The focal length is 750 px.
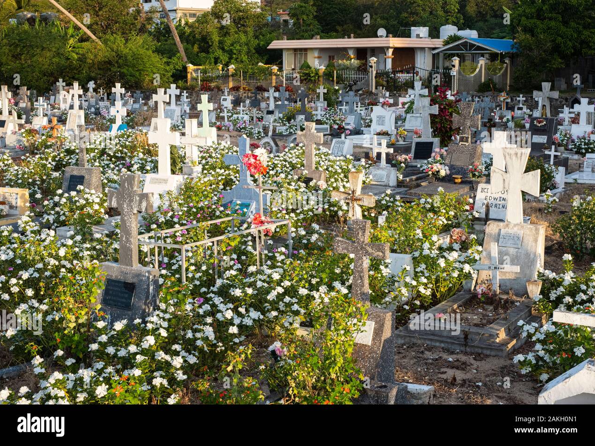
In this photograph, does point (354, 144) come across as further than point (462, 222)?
Yes

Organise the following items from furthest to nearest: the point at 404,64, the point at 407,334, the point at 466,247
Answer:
the point at 404,64 > the point at 466,247 > the point at 407,334

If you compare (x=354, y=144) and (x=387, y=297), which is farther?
(x=354, y=144)

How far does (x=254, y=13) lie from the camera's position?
53.5 metres

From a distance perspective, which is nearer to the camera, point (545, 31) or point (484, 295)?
point (484, 295)

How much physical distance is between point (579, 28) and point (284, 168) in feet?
97.0

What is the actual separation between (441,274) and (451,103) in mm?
12302

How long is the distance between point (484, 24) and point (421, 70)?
32.7ft

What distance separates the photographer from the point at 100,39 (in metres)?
45.7

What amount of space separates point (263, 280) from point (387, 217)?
3.23 meters

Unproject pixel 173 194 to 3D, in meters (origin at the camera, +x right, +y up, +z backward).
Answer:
(-1.93, 0.44, -11.61)

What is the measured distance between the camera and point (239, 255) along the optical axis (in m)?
9.04

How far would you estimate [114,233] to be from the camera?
35.2 feet

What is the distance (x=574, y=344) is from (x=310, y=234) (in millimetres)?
4705

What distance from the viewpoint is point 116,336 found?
6222 millimetres

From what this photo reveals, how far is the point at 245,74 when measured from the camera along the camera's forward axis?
46.1m

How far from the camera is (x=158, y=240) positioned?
921cm

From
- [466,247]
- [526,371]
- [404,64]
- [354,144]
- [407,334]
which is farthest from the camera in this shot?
[404,64]

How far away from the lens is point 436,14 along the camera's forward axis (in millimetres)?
53128

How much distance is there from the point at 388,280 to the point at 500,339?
1.33 m

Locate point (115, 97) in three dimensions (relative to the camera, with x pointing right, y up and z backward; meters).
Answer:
(-9.02, 6.22, -36.84)

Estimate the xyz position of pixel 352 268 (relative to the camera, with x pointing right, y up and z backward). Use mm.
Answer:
(579, -473, -7836)

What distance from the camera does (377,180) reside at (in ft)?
49.5
